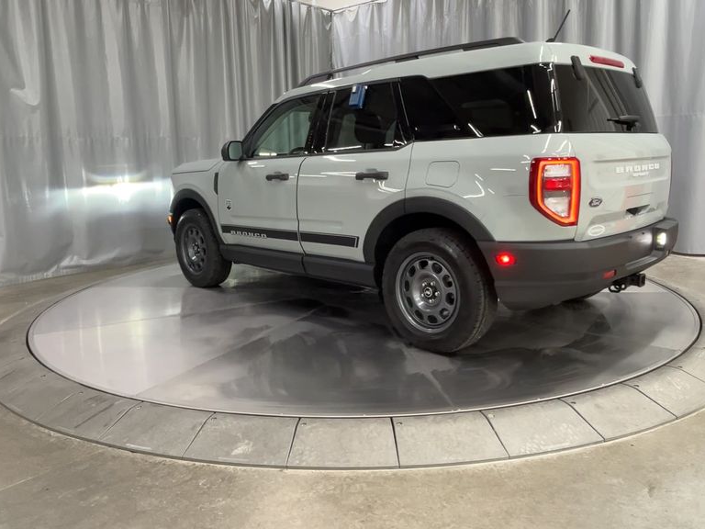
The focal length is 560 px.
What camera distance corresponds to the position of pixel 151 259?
24.3 ft

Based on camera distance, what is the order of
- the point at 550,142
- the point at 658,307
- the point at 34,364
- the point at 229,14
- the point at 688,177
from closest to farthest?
the point at 550,142 < the point at 34,364 < the point at 658,307 < the point at 688,177 < the point at 229,14

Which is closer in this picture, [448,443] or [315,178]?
[448,443]

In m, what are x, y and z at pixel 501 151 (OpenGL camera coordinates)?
(0.78, 0.59, -2.97)

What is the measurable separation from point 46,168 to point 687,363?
252 inches

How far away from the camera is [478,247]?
3.19m

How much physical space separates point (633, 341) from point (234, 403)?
252 cm

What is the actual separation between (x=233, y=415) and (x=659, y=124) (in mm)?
5931

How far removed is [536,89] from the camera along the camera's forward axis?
2990 mm

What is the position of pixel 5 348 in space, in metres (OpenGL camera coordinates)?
(-2.41, -0.58, -3.87)

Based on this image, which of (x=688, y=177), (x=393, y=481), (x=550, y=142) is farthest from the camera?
(x=688, y=177)

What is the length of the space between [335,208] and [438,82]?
3.50 feet

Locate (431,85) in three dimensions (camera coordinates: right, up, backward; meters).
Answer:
(0.48, 1.08, -3.43)

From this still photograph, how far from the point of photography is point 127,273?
645cm

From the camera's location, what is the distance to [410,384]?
3.11 m

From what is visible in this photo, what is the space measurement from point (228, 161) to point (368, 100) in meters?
1.56

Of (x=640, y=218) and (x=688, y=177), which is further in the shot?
(x=688, y=177)

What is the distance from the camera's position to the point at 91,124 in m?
6.66

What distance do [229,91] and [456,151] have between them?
18.7ft

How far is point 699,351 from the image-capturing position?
3377mm

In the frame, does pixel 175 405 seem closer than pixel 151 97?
Yes

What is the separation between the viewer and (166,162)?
24.3 ft

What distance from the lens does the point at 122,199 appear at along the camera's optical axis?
705 cm
